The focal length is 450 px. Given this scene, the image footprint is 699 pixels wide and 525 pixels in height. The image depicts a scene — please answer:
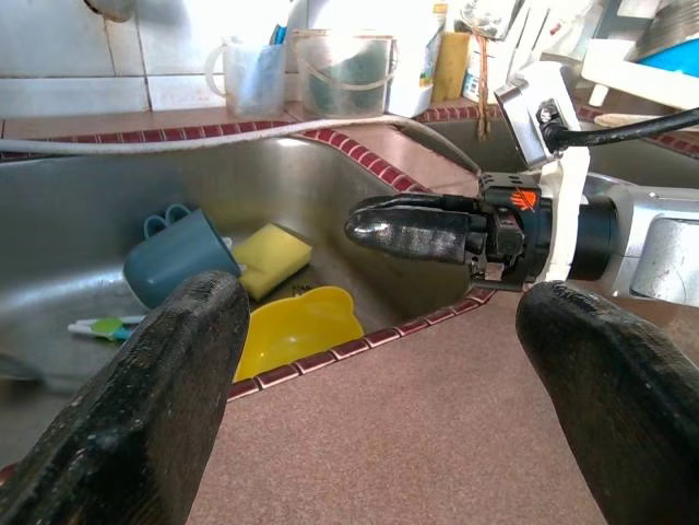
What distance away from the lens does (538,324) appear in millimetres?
93

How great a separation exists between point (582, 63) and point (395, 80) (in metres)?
0.392

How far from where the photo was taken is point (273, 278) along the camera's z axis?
19.23 inches

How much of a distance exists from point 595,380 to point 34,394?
0.431m

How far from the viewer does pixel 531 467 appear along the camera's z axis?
179 millimetres

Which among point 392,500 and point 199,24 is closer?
point 392,500

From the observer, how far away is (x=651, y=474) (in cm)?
6.3

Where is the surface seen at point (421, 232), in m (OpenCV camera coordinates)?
(0.036, -0.015, 0.229)

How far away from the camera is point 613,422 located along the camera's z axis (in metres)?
0.070

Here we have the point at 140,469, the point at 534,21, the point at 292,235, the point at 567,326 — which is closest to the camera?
the point at 140,469

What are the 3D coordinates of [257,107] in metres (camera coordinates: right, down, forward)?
(-0.106, -0.171, 0.491)

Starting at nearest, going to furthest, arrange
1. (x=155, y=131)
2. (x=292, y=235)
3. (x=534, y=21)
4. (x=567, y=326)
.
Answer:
(x=567, y=326) < (x=155, y=131) < (x=292, y=235) < (x=534, y=21)

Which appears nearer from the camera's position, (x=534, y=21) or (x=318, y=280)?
(x=318, y=280)

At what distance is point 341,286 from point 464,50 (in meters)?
0.403

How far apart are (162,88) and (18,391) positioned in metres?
0.329

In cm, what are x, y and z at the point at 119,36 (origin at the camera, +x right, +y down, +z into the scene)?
(-23.5, -22.6, 44.2)

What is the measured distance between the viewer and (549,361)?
0.088 meters

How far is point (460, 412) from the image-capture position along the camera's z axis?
198mm

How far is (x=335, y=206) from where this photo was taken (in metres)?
0.499

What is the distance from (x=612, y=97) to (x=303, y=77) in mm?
556

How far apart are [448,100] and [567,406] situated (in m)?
0.654

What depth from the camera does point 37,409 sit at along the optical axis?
353mm

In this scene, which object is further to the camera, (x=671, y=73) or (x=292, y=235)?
(x=671, y=73)
